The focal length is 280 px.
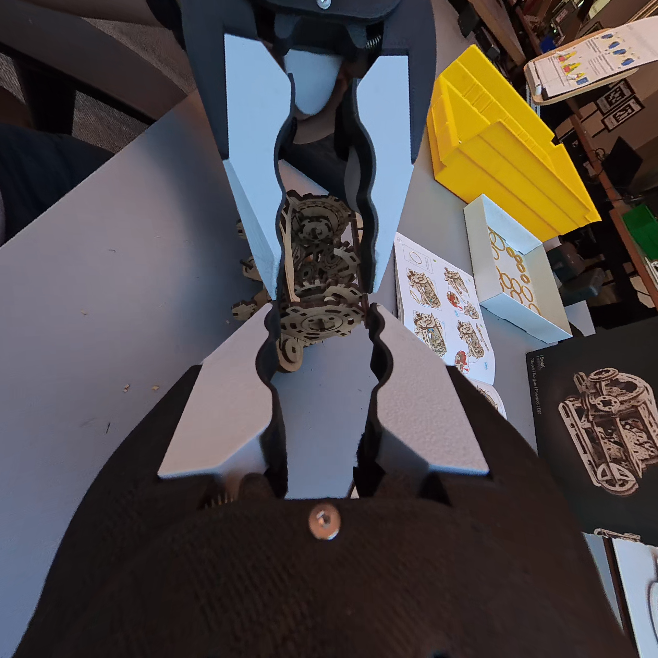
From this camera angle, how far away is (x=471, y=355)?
29.6 centimetres

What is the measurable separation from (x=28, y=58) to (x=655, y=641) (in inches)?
35.14

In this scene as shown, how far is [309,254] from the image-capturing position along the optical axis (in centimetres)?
17.0

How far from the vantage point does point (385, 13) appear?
0.108 m

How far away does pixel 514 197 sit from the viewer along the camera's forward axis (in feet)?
1.434

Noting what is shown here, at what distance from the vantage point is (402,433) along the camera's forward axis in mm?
70

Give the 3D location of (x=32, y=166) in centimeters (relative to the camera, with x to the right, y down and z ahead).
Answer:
(-28.1, -15.4, 26.2)

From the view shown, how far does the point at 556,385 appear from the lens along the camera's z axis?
326 millimetres

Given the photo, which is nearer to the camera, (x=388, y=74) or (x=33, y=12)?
(x=388, y=74)

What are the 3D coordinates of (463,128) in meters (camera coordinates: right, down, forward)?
(0.253, -0.378, 0.520)

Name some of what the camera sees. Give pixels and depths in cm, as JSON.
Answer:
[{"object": "gear plate", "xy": [317, 322], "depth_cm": 15.4}, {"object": "model", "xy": [320, 249], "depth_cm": 16.9}]

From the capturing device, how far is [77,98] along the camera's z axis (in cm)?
92.0

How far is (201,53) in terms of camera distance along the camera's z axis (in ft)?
0.330

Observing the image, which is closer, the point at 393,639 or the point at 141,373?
the point at 393,639

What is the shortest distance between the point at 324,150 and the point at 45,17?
345 mm

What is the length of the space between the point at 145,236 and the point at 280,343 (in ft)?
0.367

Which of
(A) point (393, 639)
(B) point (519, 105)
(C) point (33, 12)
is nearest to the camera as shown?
(A) point (393, 639)
